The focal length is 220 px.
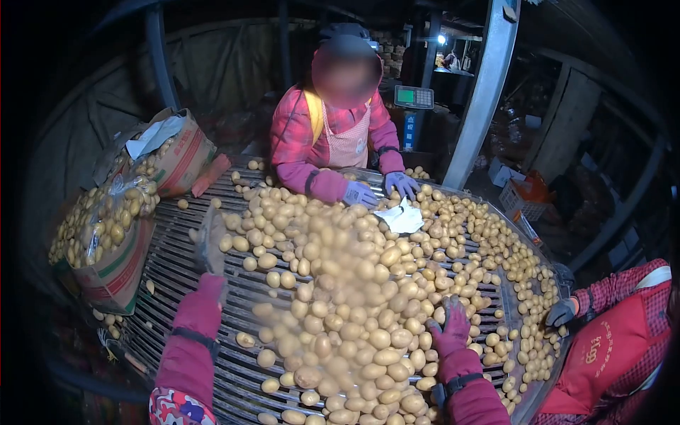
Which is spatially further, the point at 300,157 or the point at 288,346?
the point at 300,157

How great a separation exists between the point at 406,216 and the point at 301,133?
431mm

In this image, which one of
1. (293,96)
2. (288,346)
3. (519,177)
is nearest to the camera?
(288,346)

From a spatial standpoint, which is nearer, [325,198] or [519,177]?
[325,198]

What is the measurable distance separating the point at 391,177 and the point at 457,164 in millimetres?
283

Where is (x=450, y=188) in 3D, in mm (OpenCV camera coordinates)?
(418, -207, 862)

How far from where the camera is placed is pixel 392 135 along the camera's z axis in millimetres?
814

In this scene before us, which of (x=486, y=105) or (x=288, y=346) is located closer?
(x=288, y=346)

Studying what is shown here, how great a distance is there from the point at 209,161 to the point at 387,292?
91.2 cm

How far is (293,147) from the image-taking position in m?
0.629

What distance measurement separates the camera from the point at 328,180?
2.184 feet

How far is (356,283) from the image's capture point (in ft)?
1.826

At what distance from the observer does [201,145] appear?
0.713 metres

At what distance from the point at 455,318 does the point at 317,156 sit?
2.267 ft

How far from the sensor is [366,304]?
51.2 centimetres

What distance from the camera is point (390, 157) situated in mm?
795

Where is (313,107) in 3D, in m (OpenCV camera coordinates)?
(-0.127, -0.399, 0.581)

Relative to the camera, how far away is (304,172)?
0.683 m

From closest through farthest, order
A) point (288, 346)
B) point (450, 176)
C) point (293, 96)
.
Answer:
point (288, 346) → point (293, 96) → point (450, 176)

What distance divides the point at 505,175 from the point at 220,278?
247.4 centimetres

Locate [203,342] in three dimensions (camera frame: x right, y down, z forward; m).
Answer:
(-0.293, 0.206, 0.312)

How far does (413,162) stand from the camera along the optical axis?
1180 millimetres

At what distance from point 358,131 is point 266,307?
24.46 inches
